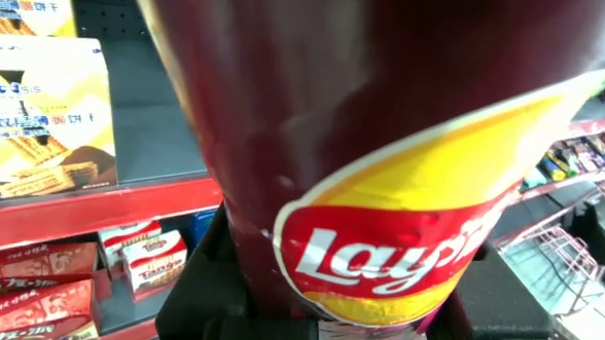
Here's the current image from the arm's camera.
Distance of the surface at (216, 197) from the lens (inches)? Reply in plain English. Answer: Along the camera's viewing axis, the surface at (216, 197) is 16 inches out.
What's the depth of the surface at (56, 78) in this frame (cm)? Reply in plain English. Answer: From the viewpoint of this photo, the surface at (56, 78) is 24 centimetres away.
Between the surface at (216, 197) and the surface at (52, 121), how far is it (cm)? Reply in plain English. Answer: As the crow flies, the surface at (52, 121) to the surface at (216, 197) is 18 centimetres.
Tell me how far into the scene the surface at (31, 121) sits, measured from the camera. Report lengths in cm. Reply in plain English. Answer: Measured from the camera, the surface at (31, 121) is 25 centimetres away.
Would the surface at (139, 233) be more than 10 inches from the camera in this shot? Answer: Yes.
